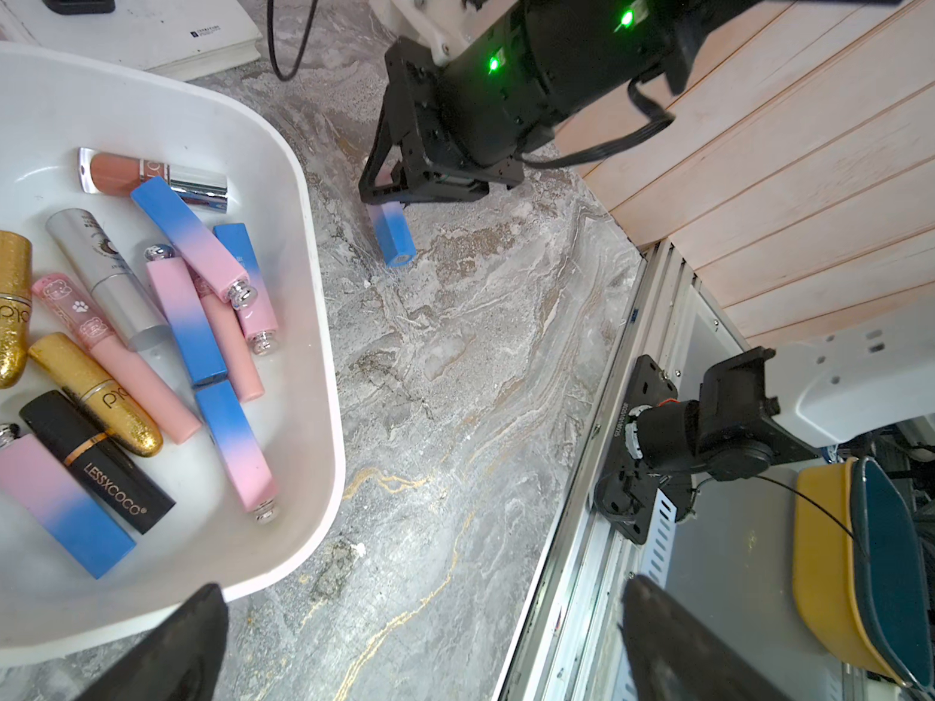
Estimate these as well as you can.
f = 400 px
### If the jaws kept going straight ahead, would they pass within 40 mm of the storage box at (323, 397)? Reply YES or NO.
NO

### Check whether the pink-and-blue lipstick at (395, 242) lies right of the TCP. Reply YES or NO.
NO

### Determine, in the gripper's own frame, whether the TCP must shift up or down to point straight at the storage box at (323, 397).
down

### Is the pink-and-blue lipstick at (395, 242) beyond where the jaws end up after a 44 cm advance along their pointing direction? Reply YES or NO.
NO

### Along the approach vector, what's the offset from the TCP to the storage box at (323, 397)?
12.6 cm

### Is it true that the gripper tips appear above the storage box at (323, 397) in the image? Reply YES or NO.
NO

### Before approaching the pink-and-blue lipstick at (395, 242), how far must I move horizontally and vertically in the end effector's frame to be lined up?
left by 2.3 cm, then up by 2.7 cm

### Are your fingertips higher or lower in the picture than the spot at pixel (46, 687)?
higher

